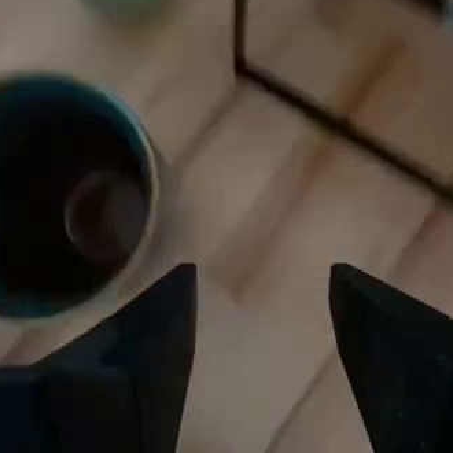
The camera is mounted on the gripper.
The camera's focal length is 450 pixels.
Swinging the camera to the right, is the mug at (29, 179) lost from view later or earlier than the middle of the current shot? earlier
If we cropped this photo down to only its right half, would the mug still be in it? no
